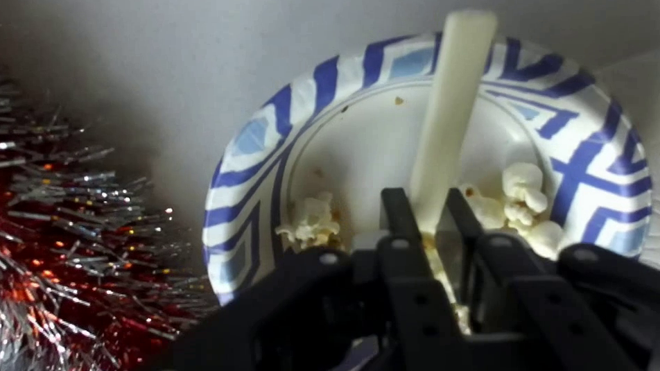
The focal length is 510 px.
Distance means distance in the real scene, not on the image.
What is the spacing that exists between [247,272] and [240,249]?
0.033 feet

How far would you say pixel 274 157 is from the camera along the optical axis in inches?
6.22

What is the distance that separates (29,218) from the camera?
0.549ft

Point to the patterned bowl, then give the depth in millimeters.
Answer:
(606, 188), 161 millimeters

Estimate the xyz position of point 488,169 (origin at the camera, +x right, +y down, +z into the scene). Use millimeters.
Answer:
(58, -6, 185)

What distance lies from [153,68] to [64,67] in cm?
3.0

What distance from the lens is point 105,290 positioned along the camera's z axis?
18.7 centimetres

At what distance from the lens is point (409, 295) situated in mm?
100

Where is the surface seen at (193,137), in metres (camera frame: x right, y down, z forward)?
(-0.050, -0.018, 0.185)

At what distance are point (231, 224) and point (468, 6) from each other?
10.4 cm

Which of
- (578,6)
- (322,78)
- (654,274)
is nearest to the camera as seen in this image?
(654,274)

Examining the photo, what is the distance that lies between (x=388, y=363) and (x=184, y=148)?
12.5 centimetres

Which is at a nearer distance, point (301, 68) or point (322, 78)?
point (322, 78)

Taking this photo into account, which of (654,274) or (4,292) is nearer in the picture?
(654,274)

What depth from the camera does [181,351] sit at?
0.09 m

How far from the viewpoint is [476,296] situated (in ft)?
0.44

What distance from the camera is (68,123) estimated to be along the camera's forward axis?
179 millimetres

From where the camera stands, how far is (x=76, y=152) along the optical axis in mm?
179

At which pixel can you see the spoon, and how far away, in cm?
(450, 119), 13.3 cm
